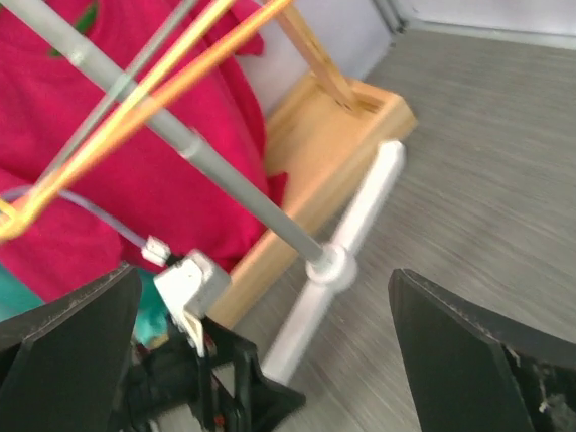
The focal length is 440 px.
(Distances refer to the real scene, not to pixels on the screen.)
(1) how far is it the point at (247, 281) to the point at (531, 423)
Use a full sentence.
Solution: The vector from the point at (247, 281) to the point at (531, 423) has a length of 52.3 cm.
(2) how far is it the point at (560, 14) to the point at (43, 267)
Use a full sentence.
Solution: The vector from the point at (560, 14) to the point at (43, 267) has a length of 64.4 cm.
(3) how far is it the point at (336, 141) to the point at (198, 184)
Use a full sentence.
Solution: The vector from the point at (336, 141) to the point at (198, 184) has a length of 23.2 cm.
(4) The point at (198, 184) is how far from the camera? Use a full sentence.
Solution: In camera coordinates, the point at (198, 184) has a depth of 55.8 cm.
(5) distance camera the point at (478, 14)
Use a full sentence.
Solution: The point at (478, 14) has a depth from the camera of 62.8 cm.
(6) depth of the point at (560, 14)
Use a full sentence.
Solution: The range from the camera to the point at (560, 14) is 53.1 cm.
